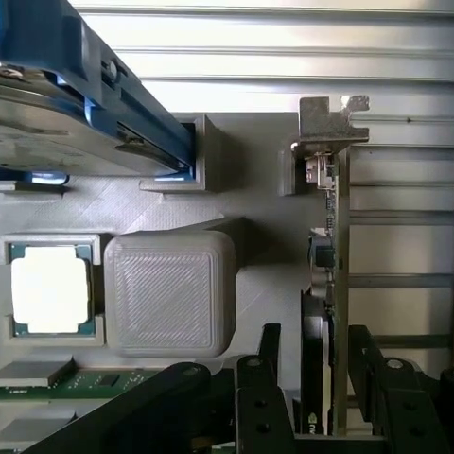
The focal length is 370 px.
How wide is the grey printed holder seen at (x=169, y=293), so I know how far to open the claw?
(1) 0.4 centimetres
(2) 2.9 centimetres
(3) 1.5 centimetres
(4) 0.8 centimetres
2
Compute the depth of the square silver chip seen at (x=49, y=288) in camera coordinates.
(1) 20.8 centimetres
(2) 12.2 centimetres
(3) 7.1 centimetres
1
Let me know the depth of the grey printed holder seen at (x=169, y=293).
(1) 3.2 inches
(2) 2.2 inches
1
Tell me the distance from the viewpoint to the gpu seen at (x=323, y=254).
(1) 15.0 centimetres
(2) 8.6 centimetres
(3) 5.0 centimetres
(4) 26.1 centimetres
1
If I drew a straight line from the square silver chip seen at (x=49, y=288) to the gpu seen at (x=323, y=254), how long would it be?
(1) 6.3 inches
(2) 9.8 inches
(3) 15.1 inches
1
